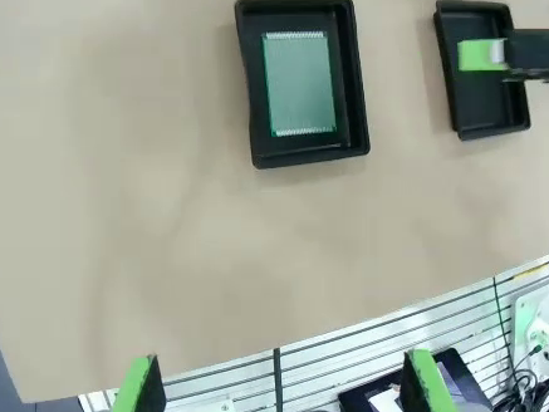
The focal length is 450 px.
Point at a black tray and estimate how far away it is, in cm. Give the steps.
Location: (319, 23)
Edges: (248, 84), (359, 71)
Size in pixels = √((359 - 248)² + (84 - 71)²) = 112 px
True size ≈ 12.9 cm
Depth = focal length × true size / size in pixels = 450 × 12.9 / 112 = 51.8 cm
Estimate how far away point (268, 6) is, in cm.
46.8
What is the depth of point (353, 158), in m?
0.542
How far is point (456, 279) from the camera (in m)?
0.611
